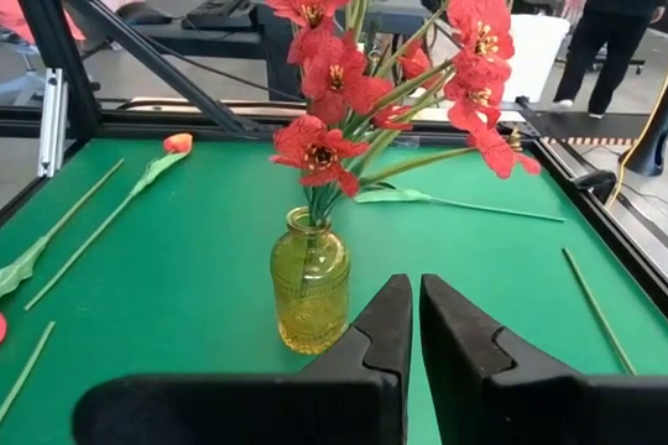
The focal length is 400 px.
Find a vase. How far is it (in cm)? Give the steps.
Pixel: (308, 284)
Endpoints: (272, 281), (348, 281)
Span in pixels = 348 - 272 = 76 px
True span ≈ 5.7 cm
Distance from the camera = focal length × true span / span in pixels = 400 × 5.7 / 76 = 30.0 cm
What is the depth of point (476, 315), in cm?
7.8
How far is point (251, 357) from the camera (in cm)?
34.6
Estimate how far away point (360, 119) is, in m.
0.18
